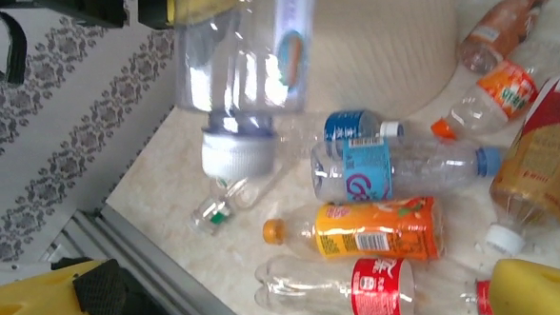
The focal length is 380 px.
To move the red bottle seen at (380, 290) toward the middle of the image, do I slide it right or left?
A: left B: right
A
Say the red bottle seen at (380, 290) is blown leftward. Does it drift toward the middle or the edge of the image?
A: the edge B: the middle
B
